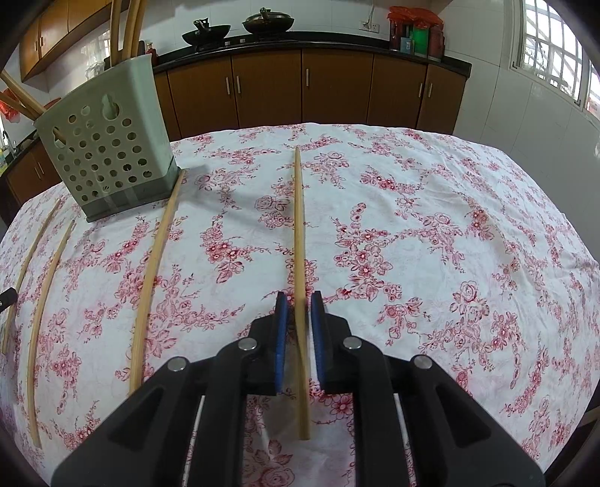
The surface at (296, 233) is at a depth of 167 mm.
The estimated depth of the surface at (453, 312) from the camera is 121 mm.
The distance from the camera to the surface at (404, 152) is 268 mm.
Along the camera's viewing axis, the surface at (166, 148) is 191 mm out.
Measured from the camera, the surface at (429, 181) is 222 mm away.
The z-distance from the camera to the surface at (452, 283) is 137 mm.
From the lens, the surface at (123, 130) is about 137 mm away.
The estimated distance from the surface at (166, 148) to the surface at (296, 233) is 162 mm.
